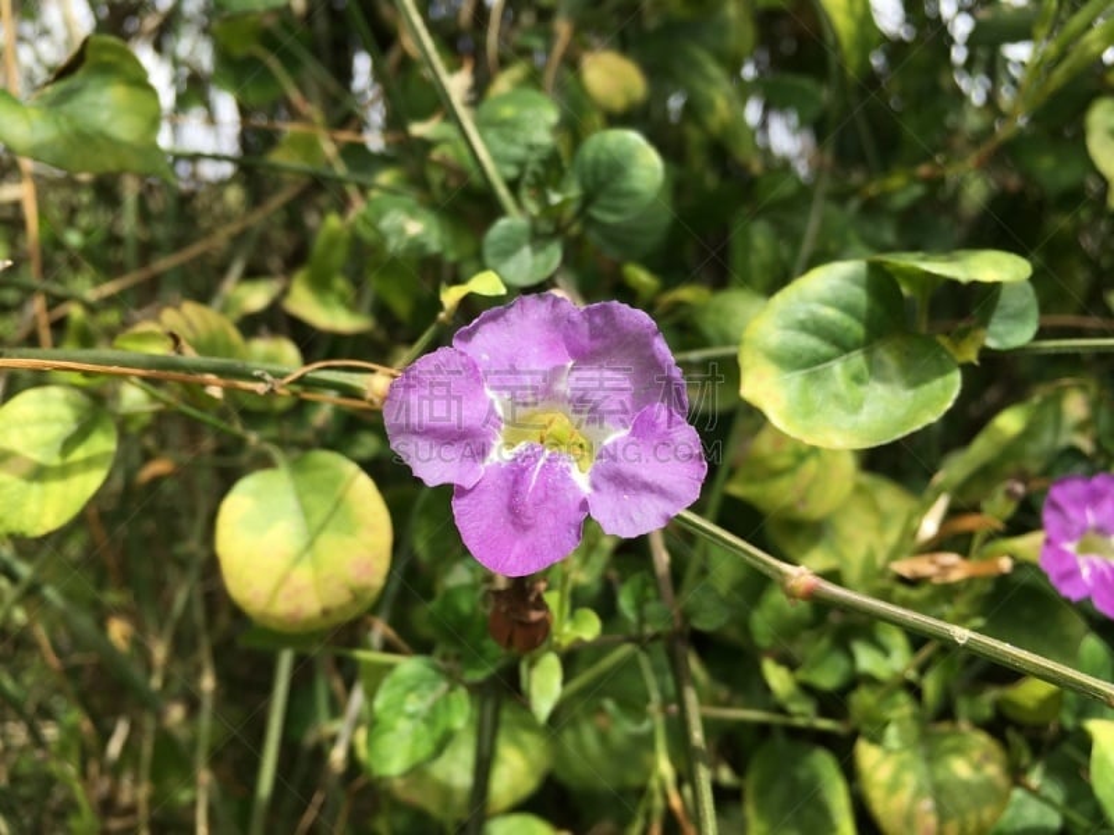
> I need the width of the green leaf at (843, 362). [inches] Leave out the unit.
0.9
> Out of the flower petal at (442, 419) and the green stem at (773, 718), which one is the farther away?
green stem
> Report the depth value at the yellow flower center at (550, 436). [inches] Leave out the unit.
7.4
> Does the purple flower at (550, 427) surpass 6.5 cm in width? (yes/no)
No.
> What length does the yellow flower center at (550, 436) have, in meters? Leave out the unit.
0.011
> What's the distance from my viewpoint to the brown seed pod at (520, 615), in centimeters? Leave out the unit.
18.6
